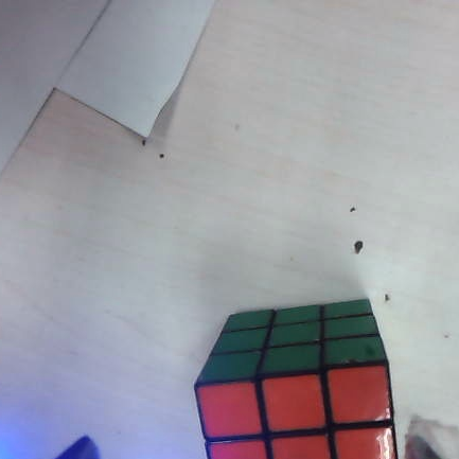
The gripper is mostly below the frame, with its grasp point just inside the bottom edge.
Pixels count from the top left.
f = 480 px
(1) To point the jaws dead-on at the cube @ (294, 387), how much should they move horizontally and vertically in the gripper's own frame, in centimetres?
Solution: 0.7 cm right, then 2.5 cm down
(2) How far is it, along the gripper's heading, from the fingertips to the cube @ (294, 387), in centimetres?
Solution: 3.7 cm
